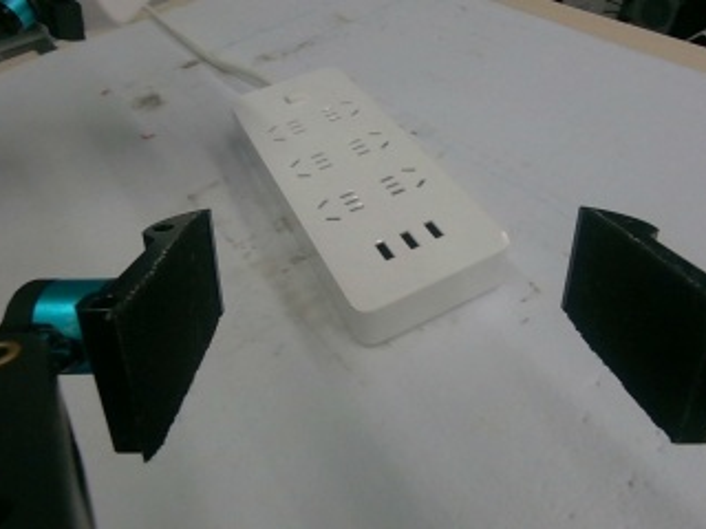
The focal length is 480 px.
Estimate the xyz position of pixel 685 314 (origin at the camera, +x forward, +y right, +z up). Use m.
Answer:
(0.077, 0.054, -0.008)

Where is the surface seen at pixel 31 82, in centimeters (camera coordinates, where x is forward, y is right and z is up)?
(45.9, -30.9, 17.5)

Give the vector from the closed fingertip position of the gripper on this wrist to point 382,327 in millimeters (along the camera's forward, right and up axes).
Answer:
(113, 5, -23)

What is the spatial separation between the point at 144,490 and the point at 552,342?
19.3cm

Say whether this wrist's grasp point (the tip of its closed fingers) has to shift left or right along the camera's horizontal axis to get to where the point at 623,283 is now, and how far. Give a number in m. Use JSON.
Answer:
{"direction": "right", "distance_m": 0.044}

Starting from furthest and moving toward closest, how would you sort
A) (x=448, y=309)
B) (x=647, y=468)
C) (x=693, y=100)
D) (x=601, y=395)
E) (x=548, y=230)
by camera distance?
1. (x=693, y=100)
2. (x=548, y=230)
3. (x=448, y=309)
4. (x=601, y=395)
5. (x=647, y=468)

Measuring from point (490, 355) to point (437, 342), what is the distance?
2.5 cm

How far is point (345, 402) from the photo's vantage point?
0.22 metres

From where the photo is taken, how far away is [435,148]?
33.2 cm

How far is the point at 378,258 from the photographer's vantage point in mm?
232

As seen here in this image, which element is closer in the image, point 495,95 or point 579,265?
point 579,265

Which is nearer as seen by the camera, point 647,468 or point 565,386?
point 647,468

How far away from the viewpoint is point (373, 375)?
8.87 inches

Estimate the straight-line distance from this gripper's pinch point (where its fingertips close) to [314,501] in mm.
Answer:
122

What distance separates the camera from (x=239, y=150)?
0.35 meters

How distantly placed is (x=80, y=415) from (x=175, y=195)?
15.5 centimetres

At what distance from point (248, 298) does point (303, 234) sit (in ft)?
0.15

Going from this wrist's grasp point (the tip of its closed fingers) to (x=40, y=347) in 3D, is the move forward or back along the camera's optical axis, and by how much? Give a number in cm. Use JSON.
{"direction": "back", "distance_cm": 4.4}

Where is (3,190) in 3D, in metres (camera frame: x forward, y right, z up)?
(0.350, -0.257, 0.054)

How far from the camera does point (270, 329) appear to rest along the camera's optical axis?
24.7cm

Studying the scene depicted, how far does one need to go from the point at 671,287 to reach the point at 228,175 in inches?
11.70

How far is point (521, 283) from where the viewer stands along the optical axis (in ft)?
0.82

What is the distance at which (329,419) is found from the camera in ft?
0.70

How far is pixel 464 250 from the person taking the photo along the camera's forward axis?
23.1 centimetres

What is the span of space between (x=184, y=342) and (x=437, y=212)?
17.8 cm

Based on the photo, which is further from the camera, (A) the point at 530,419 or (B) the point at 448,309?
(B) the point at 448,309

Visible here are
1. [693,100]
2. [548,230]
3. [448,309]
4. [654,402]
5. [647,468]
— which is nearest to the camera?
[654,402]
